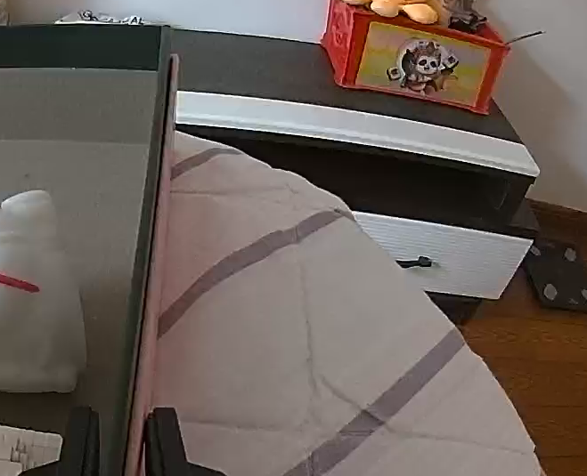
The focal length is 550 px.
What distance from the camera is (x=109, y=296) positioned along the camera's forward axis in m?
0.164

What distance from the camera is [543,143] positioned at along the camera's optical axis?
1363 mm

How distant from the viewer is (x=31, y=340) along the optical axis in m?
0.113

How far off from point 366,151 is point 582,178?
92.9cm

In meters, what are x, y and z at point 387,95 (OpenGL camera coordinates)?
(0.188, 0.263, -1.004)

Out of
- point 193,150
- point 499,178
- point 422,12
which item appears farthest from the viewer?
point 499,178

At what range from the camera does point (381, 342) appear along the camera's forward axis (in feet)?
0.573

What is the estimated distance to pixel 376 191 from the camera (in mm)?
946

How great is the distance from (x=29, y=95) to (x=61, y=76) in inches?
0.66

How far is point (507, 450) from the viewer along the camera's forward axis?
0.511ft

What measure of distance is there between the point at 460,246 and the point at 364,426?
36.28 inches

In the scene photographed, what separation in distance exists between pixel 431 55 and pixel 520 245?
391 mm

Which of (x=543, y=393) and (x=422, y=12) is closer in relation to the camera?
(x=422, y=12)

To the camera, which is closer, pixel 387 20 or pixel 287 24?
pixel 387 20

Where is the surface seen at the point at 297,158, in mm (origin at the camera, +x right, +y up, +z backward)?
(9, 129, -901)

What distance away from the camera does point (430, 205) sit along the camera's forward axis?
0.972m

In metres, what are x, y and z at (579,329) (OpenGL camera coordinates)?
(0.760, -0.204, -1.274)

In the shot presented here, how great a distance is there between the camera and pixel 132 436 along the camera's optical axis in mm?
85

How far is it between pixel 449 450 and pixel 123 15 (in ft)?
3.620

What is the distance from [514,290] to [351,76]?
0.694m

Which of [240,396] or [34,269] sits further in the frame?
[240,396]

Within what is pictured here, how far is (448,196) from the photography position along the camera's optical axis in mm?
988

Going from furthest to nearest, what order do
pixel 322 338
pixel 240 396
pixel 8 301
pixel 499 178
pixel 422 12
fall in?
pixel 499 178 → pixel 422 12 → pixel 322 338 → pixel 240 396 → pixel 8 301
